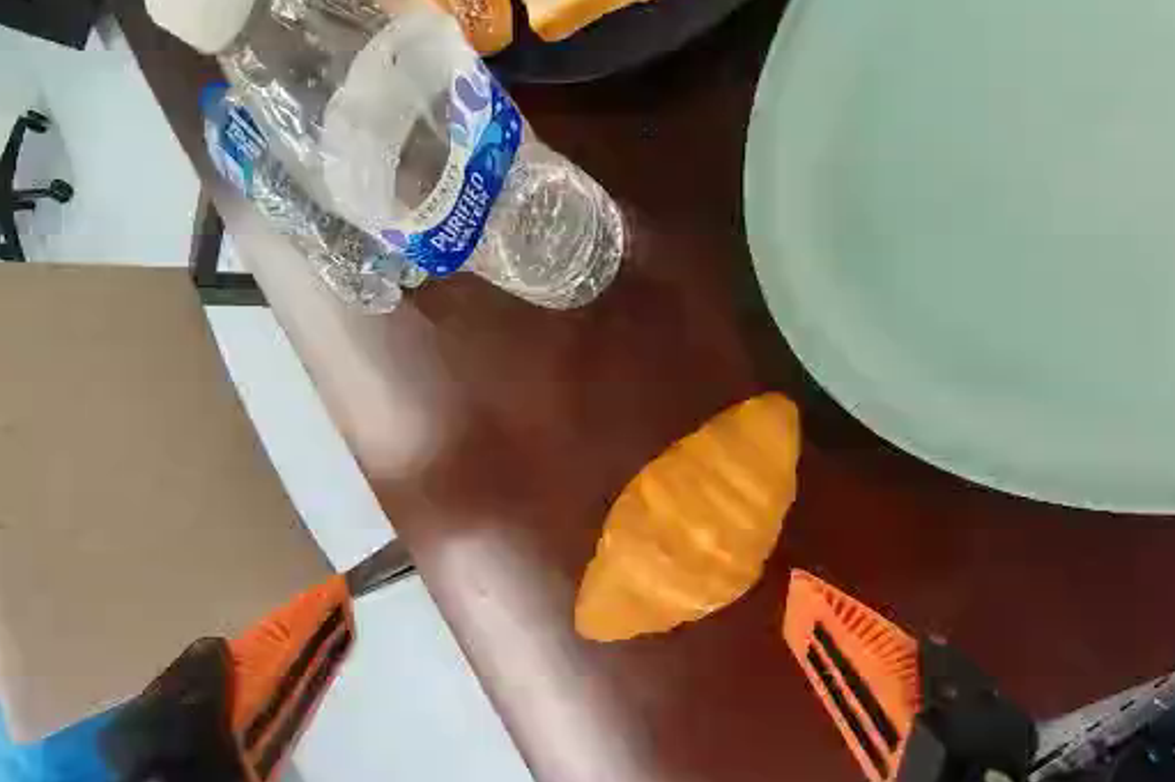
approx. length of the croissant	4.2 inches.
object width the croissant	2.6 inches.
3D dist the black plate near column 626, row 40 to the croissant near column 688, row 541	8.9 inches.
